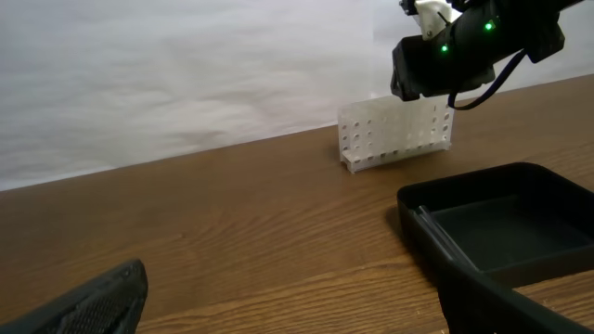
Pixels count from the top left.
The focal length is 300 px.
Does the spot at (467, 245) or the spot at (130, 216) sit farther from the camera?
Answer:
The spot at (130, 216)
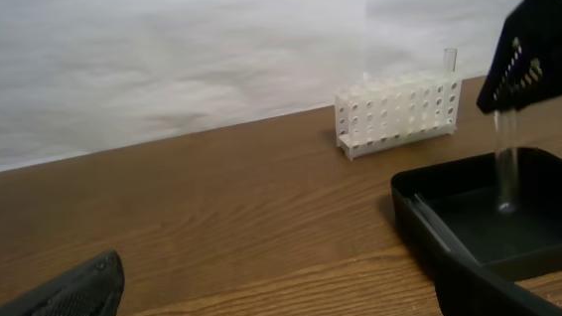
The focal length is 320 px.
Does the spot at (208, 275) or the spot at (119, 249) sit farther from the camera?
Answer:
The spot at (119, 249)
